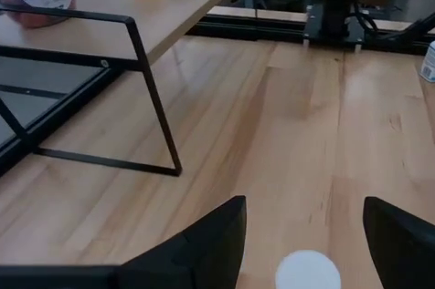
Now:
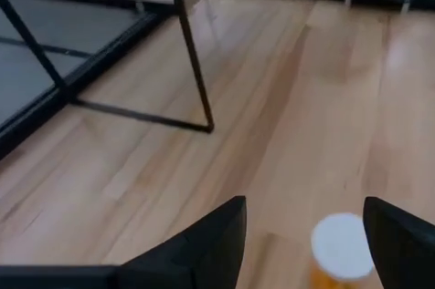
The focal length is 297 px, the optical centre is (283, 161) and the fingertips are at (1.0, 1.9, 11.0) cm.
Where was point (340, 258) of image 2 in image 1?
out of view
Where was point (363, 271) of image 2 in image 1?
out of view
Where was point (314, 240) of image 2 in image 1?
[278, 278]
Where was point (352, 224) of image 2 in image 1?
[313, 261]
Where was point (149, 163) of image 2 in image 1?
[116, 209]
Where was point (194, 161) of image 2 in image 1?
[162, 205]
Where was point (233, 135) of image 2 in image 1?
[201, 177]
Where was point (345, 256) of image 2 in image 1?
out of view
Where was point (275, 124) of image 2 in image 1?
[241, 164]
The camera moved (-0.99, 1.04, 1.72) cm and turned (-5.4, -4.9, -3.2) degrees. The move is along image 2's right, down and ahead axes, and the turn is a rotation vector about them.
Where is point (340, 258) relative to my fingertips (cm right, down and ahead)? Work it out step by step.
Match in image 1: out of view, so can't triangulate
Depth by eye: about 18.4 cm
Right of the camera = (x - centre x) * depth / focal length = (340 - 283) * 18.4 / 297 = 3.5 cm
Down from the camera = (y - centre y) * depth / focal length = (258 - 161) * 18.4 / 297 = 6.0 cm
From the fingertips = (right, down, depth) - fingertips = (3.5, 6.0, 18.4) - (1.0, 1.9, 11.0) = (2.5, 4.1, 7.4) cm
If I closed now, would that point be between the fingertips? no
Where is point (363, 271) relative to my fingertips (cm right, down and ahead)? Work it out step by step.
Match in image 1: out of view, so can't triangulate
Depth by eye: about 17.8 cm
Right of the camera = (x - centre x) * depth / focal length = (363 - 283) * 17.8 / 297 = 4.8 cm
Down from the camera = (y - centre y) * depth / focal length = (271 - 161) * 17.8 / 297 = 6.6 cm
From the fingertips = (right, down, depth) - fingertips = (4.8, 6.6, 17.8) - (1.0, 1.9, 11.0) = (3.8, 4.7, 6.8) cm
If I closed now, would that point be between the fingertips? no
